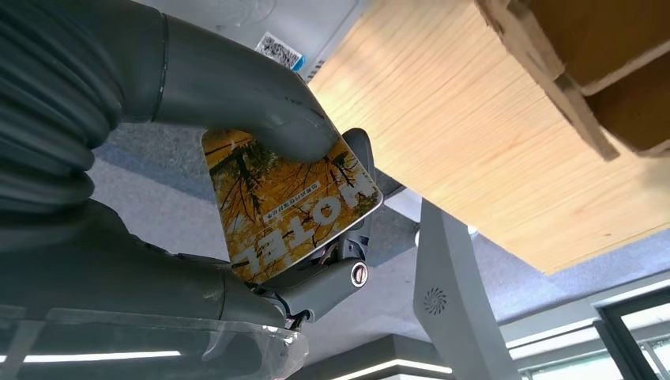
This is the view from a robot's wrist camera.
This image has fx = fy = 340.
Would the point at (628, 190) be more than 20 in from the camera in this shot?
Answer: no
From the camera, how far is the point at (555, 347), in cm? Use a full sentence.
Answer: The range from the camera to the point at (555, 347) is 354.6 cm.
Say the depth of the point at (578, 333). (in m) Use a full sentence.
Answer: The point at (578, 333) is at a depth of 3.400 m.
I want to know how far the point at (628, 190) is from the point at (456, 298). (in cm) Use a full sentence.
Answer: distance from the point at (628, 190) to the point at (456, 298) is roughly 94.9 cm
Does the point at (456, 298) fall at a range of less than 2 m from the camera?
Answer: yes
